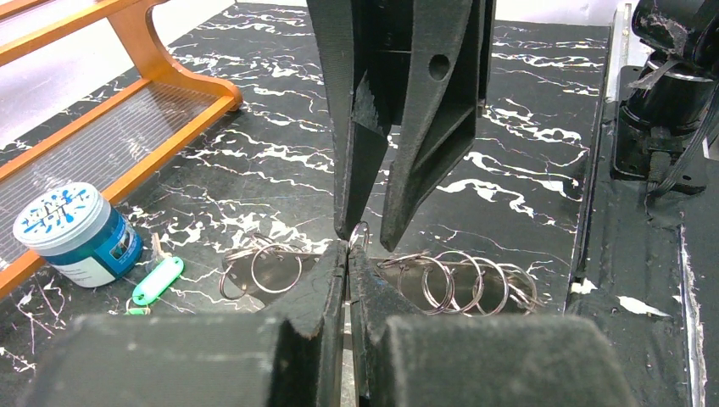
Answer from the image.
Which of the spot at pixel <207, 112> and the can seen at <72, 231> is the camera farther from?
spot at pixel <207, 112>
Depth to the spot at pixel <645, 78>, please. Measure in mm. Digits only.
340
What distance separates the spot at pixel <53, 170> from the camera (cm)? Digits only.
42.7
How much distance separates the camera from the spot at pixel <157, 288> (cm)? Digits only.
30.9
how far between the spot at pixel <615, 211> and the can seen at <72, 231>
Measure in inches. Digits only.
17.4
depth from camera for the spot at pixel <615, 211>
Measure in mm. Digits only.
313
